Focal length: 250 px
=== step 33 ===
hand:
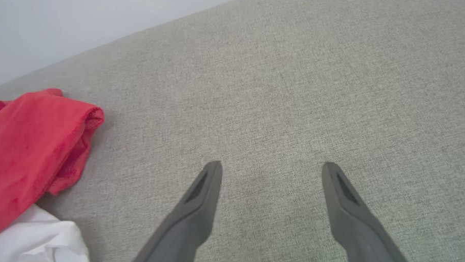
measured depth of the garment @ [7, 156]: 8.5 in
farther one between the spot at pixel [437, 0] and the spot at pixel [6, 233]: The spot at pixel [437, 0]
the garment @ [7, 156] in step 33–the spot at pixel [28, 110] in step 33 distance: 1.7 in
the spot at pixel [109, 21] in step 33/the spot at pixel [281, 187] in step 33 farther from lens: The spot at pixel [109, 21] in step 33
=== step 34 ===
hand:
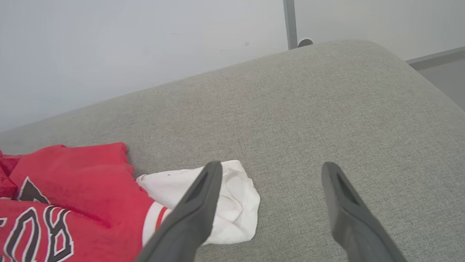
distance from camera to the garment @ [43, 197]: 11.1 in
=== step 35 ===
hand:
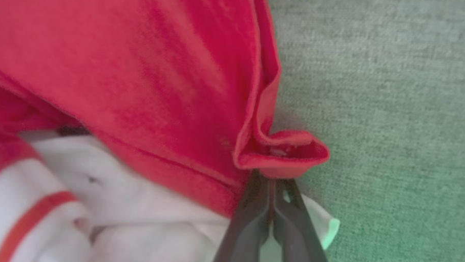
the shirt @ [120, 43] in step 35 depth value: 3.1 in
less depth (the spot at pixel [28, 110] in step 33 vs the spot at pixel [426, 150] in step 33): The spot at pixel [426, 150] in step 33
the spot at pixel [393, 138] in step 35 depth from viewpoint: 2.9 in
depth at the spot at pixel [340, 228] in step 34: 3.2 in
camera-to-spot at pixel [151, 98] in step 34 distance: 17.0 in
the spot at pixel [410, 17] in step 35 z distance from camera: 2.5 in
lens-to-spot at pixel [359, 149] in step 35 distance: 3.0 in
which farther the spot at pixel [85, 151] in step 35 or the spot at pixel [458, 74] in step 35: The spot at pixel [85, 151] in step 35
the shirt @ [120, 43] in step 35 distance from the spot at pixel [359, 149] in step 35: 3.1 in
